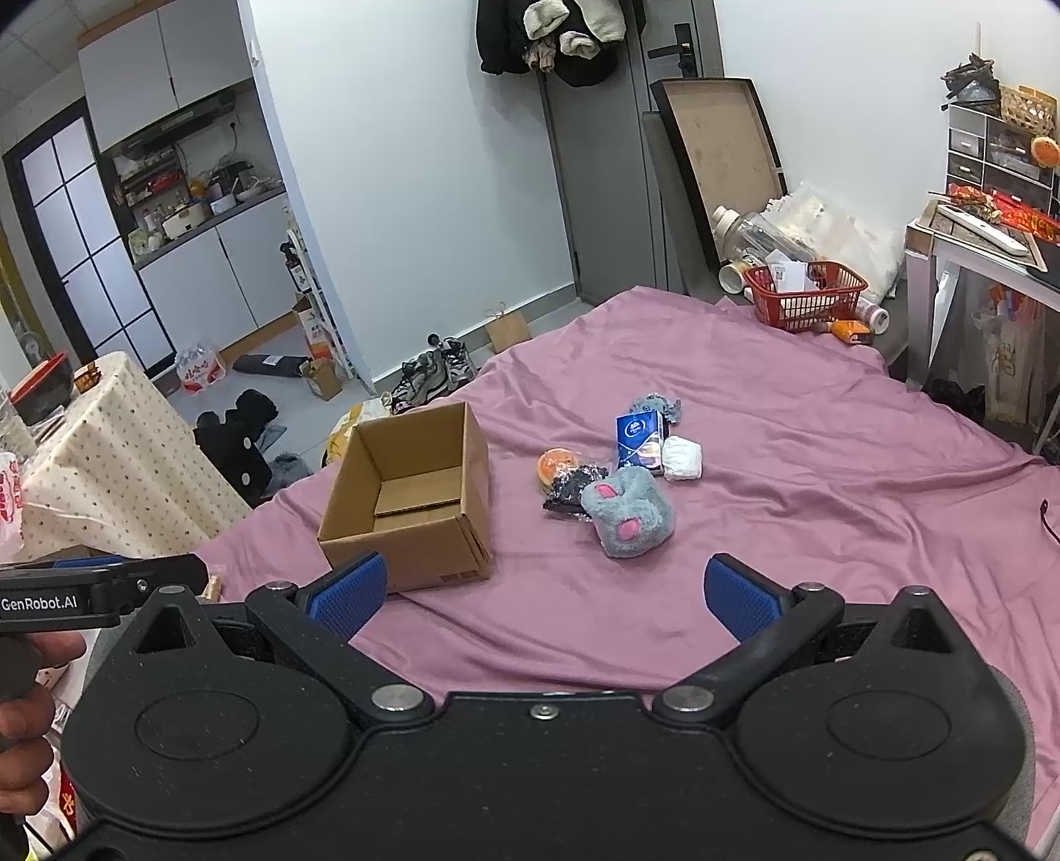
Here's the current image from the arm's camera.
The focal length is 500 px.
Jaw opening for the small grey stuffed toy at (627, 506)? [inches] Something like 2.7 inches.
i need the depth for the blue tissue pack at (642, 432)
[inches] Around 21.7 inches.
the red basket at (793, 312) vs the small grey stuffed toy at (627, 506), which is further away The red basket is the farther one.
